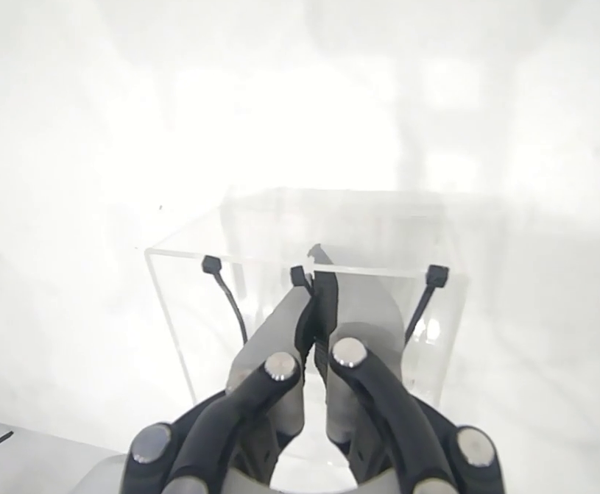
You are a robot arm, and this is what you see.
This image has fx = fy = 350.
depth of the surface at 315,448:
191 millimetres
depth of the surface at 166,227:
150 millimetres
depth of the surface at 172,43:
116 millimetres
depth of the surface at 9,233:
180 millimetres
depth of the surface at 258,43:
109 millimetres
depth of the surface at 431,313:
131 millimetres
